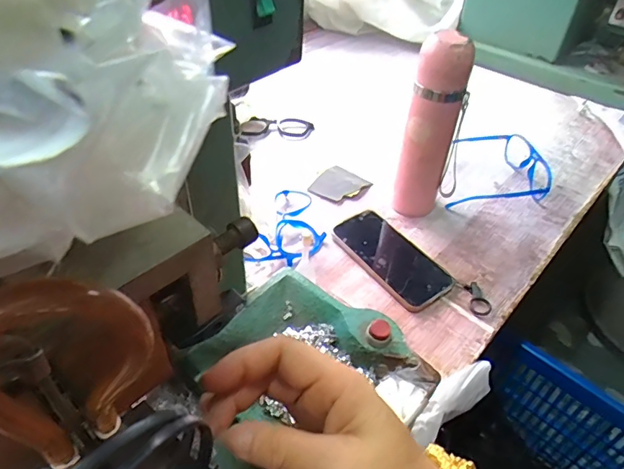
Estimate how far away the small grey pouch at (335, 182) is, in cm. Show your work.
Edges: (307, 189), (372, 184)
Real size across the view ≈ 9.9 cm
Size in pixels = sqrt((372 - 307)^2 + (189 - 184)^2) = 65 px
Focal length ≈ 460 px
Depth = focal length * real size / size in pixels = 460 * 9.9 / 65 = 70.1 cm
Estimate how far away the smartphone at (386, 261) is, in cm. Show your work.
Edges: (347, 219), (436, 299)
Real size across the view ≈ 15.4 cm
Size in pixels = sqrt((436 - 347)^2 + (299 - 219)^2) = 120 px
Depth = focal length * real size / size in pixels = 460 * 15.4 / 120 = 59.0 cm
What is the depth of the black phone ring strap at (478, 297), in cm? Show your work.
Edges: (465, 284), (486, 315)
Real size across the view ≈ 4.5 cm
Size in pixels = sqrt((486 - 465)^2 + (315 - 284)^2) = 37 px
Depth = focal length * real size / size in pixels = 460 * 4.5 / 37 = 55.9 cm
